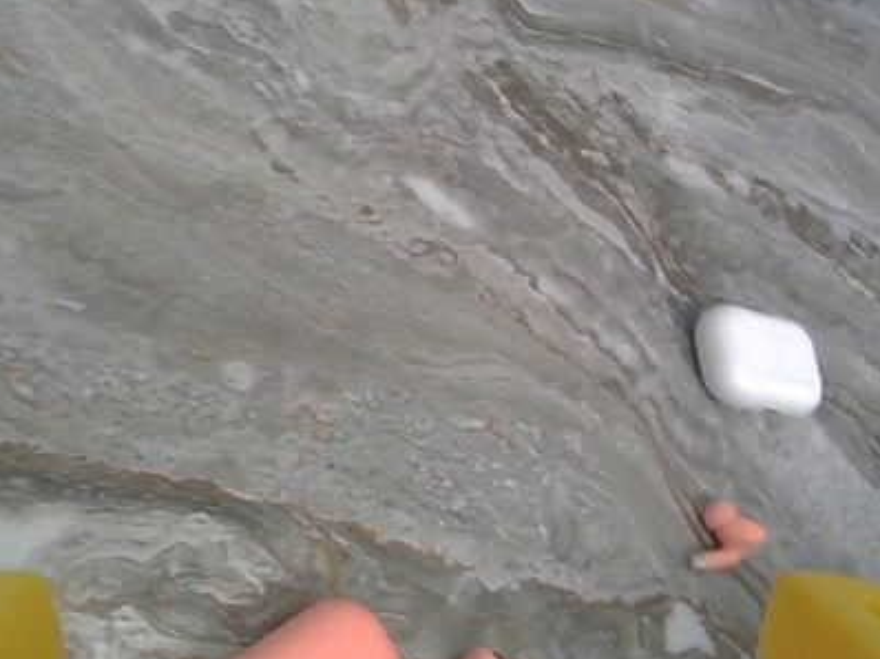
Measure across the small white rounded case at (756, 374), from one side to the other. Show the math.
Actual size: about 4.1 cm
Opposite edges: (752, 409), (765, 315)
Apparent size = sqrt((765 - 752)^2 + (409 - 315)^2) = 95 px
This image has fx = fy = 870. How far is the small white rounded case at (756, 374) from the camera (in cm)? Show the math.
Depth = focal length * actual size / apparent size = 870 * 4.1 / 95 = 37.5 cm
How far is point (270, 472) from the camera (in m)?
0.258
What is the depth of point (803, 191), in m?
0.464
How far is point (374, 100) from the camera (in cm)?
34.7
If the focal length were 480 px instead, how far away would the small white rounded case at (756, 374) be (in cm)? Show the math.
Depth = focal length * actual size / apparent size = 480 * 4.1 / 95 = 20.7 cm
